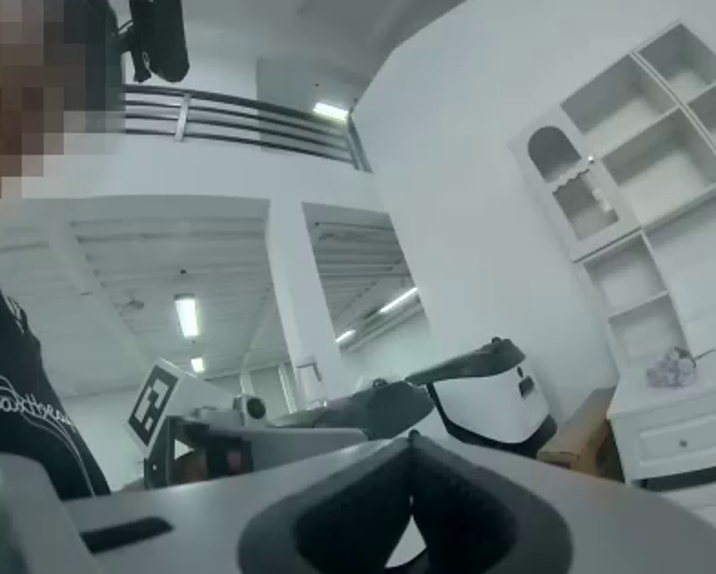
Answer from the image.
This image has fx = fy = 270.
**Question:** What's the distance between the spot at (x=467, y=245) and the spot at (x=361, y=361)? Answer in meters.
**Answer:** about 4.456 meters

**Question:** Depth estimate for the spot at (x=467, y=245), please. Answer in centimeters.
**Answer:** about 161.1 centimeters

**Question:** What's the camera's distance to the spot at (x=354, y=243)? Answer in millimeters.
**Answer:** about 3080 millimeters

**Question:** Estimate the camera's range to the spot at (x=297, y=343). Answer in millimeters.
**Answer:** about 1460 millimeters

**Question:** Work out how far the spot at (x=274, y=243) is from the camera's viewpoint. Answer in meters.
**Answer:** about 1.700 meters

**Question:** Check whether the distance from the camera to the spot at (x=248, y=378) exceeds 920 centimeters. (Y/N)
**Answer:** N

